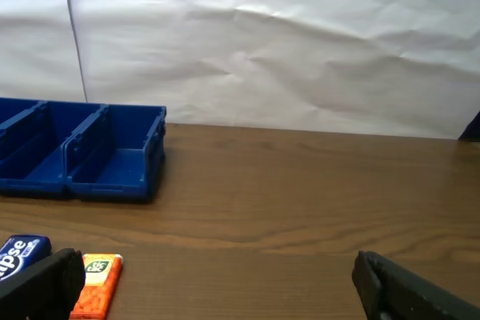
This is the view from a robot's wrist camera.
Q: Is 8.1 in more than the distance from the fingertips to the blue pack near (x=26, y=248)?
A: no
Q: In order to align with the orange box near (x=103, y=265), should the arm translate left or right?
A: Left, judging by the image.
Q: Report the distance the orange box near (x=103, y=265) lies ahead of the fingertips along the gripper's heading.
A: Roughly 118 mm ahead of the tips.
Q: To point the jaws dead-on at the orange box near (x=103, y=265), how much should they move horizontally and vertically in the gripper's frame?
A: The gripper should go 113 mm to the left and 140 mm down.
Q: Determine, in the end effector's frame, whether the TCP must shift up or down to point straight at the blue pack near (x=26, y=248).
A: In the gripper's frame, the vertical direction toward the blue pack near (x=26, y=248) is down.
